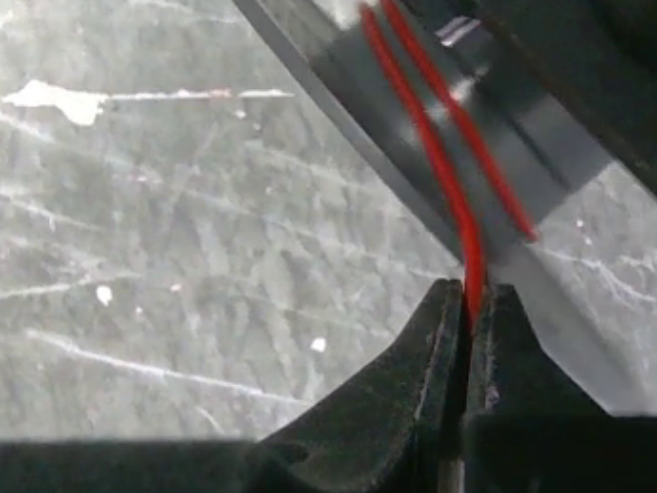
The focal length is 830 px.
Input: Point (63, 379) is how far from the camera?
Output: 38 centimeters
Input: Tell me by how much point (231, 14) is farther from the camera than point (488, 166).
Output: 17 centimeters
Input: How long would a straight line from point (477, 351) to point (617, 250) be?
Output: 34 centimeters
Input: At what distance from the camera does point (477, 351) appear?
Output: 11 centimeters
